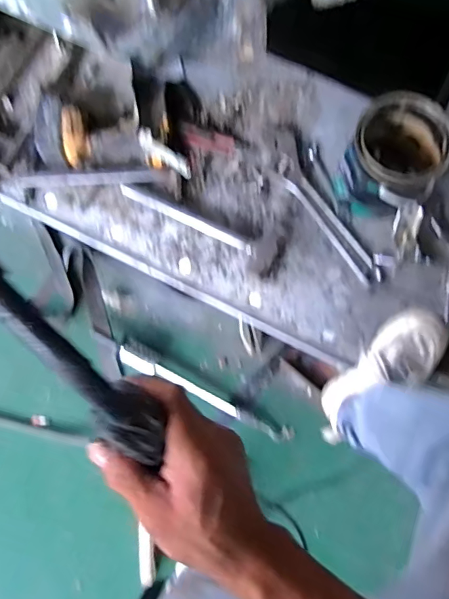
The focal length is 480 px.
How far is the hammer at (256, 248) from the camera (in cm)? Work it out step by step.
Opposite edges: (121, 192), (287, 229)
Physical size parallel to the image plane ≈ 32.0 cm
Size in pixels = √((287 - 121)² + (229 - 192)²) = 170 px
Depth = focal length · physical size / size in pixels = 480 · 32.0 / 170 = 90.4 cm
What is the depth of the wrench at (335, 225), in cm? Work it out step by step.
Opposite edges: (286, 167), (379, 283)
Physical size parallel to the image plane ≈ 28.0 cm
Size in pixels = √((379 - 286)² + (283 - 167)²) = 149 px
Depth = focal length · physical size / size in pixels = 480 · 28.0 / 149 = 90.2 cm
